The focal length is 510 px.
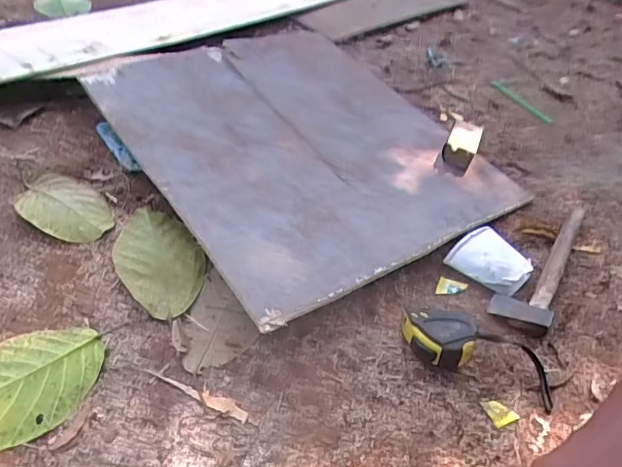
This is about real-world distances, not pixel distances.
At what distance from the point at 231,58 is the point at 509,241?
1.962ft

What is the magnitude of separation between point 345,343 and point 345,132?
399 millimetres

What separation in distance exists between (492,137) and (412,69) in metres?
0.258

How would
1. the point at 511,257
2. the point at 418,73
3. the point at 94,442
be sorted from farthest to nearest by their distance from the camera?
the point at 418,73, the point at 511,257, the point at 94,442

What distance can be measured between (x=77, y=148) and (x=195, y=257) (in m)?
0.312

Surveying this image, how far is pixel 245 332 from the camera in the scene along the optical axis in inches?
23.57

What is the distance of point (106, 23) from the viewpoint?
3.341ft

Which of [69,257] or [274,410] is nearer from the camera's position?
[274,410]

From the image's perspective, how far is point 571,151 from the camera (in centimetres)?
92.8

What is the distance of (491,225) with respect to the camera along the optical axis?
748 mm

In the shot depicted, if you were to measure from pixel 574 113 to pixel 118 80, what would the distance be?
0.884 m

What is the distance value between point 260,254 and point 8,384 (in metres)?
0.296

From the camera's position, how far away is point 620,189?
2.789 ft

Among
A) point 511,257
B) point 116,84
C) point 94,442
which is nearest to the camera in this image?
point 94,442

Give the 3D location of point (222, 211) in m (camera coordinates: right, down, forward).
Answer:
(-0.117, -0.030, 0.672)

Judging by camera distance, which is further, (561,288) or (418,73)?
(418,73)

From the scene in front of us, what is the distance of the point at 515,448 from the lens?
1.709 feet

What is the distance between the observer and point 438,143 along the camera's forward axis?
2.865 feet

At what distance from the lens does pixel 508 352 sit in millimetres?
607

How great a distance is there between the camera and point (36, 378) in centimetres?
52.9

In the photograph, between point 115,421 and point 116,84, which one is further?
point 116,84

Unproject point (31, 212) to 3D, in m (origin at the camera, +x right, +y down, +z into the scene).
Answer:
(-0.376, -0.028, 0.684)

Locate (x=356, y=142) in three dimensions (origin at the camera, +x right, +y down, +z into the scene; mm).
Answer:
(76, -151, 845)
